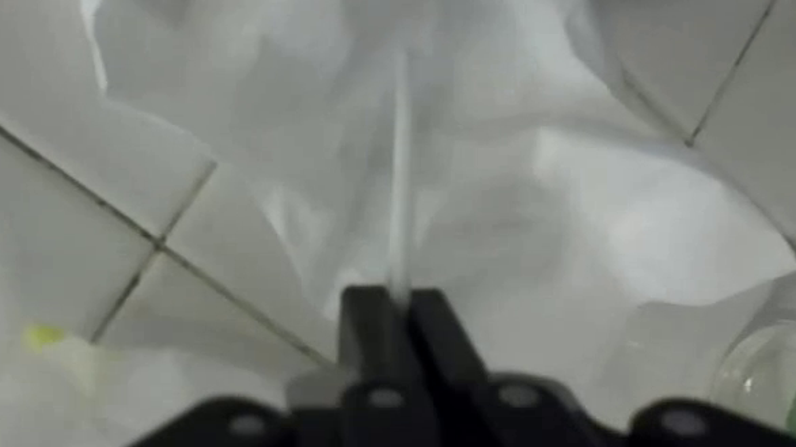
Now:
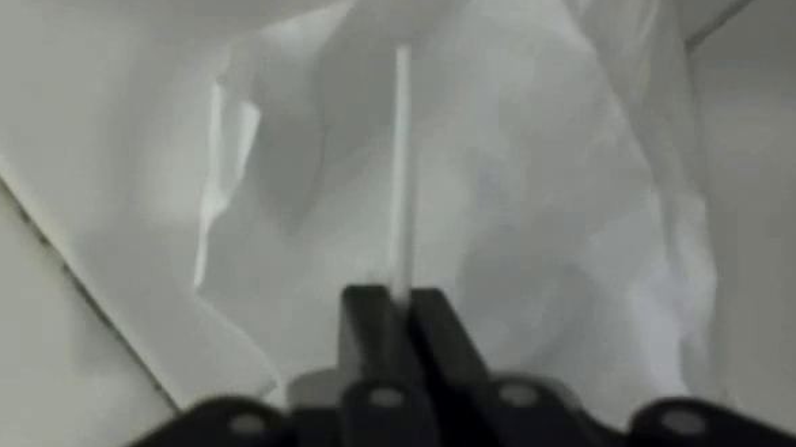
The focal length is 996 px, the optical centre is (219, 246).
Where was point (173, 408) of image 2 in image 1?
[122, 220]
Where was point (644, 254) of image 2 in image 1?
out of view
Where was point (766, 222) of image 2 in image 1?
out of view
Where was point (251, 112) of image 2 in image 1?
out of view
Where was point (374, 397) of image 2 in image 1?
on the gripper
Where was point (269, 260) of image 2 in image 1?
[165, 52]
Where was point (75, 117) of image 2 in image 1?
out of view
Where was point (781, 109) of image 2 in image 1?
out of view
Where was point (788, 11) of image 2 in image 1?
out of view
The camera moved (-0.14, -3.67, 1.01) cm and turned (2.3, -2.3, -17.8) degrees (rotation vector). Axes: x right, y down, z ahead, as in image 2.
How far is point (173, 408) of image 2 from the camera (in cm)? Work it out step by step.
In image 1: (122, 220)
Lens distortion: small
Corrected for the turn = (122, 220) rotated by (-2.3, 2.3, 17.8) degrees = (168, 237)
Shift in y = 237 − 408 = -171 px
Pixels from centre = 237 − 246 = -9 px
Depth = (focal length × move down − pixels from centre × move ahead) ÷ shift = (996 × (-3.67) − (-9) × 1.01) ÷ (-171) = (-3655.32 − (-9.09)) ÷ (-171) = -3646.23 ÷ (-171) = 21.3 cm
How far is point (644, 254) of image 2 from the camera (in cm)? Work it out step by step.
In image 1: out of view, so can't triangulate
Estimated depth ≈ 22.5 cm
